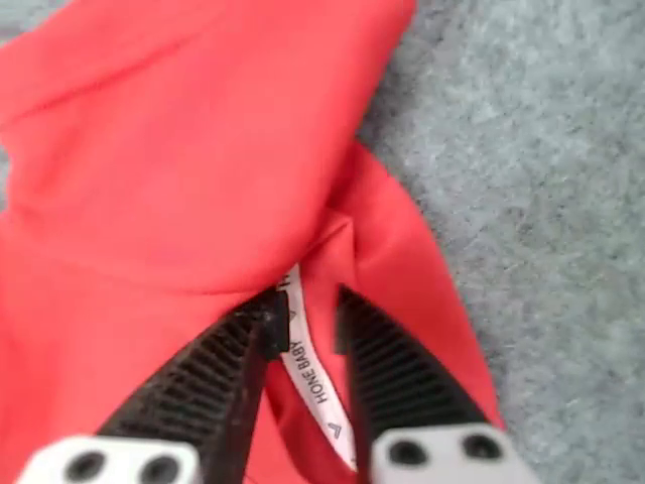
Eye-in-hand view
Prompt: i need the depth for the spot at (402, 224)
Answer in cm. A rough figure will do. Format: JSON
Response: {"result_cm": 13}

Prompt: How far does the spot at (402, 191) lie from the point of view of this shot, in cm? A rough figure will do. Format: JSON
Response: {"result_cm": 13}

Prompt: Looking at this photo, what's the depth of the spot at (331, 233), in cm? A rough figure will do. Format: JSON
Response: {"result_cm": 13}

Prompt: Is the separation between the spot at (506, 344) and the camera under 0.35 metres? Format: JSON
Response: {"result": true}

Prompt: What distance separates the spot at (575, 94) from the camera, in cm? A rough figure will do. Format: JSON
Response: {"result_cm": 12}

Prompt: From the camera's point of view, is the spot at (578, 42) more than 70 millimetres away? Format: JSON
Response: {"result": true}

